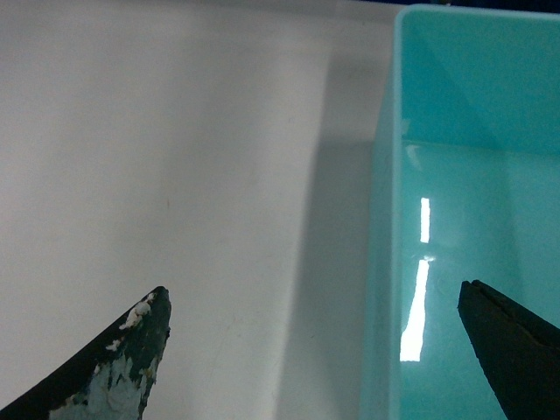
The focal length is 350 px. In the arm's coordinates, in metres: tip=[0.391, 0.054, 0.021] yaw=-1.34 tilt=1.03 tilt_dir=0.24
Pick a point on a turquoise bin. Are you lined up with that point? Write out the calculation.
Turquoise bin: at (465, 196)
Spot straight below the gripper: (311, 351)
Error right in the picture ≈ 0.112 m
Error up in the picture ≈ 0.098 m
Picture right, in the arm's axes = (cos(yaw), sin(yaw)) = (cos(-1.34), sin(-1.34)) = (0.229, -0.973)
Picture up, in the arm's axes = (-sin(yaw), cos(yaw)) = (0.973, 0.229)
Move = error right × picture right + error up × picture up = 0.112 × (0.229, -0.973) + 0.098 × (0.973, 0.229) = (0.121, -0.087) m
Goal = tip + move = (0.391, 0.054) + (0.121, -0.087) = (0.512, -0.033) m
Length of the move = √(0.121² + (-0.087)²) = 0.149 m
Lined up (within 0.02 m)? 0.149 ≥ 0.02, so no
